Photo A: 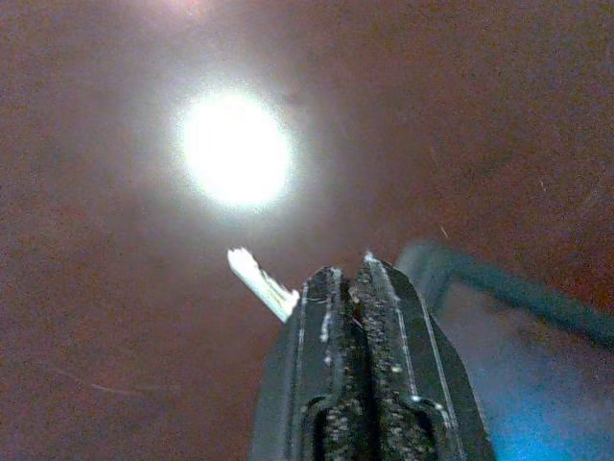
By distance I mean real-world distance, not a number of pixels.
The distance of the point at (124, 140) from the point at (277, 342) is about 0.126 m.
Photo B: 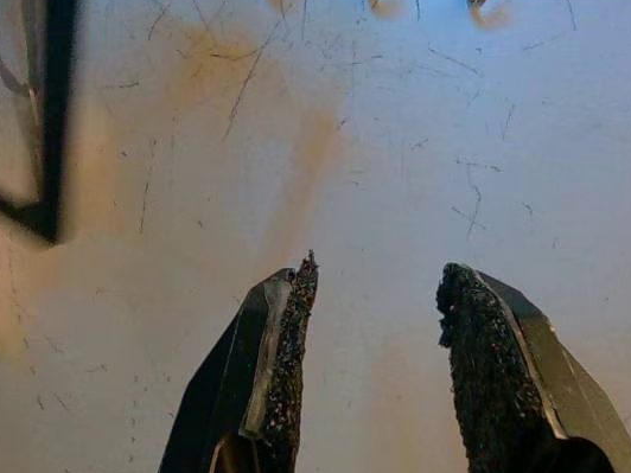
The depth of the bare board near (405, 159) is 0.188 m.
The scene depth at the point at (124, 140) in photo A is 0.163 m.
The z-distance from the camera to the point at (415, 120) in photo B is 0.184 m.
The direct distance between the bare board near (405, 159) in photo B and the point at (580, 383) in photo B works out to 0.127 m.
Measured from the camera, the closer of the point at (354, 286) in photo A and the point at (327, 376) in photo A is the point at (327, 376) in photo A.
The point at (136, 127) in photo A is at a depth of 0.164 m.
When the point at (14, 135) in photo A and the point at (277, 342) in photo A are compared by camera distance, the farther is the point at (14, 135) in photo A.
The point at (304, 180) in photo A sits 0.158 m from the camera.
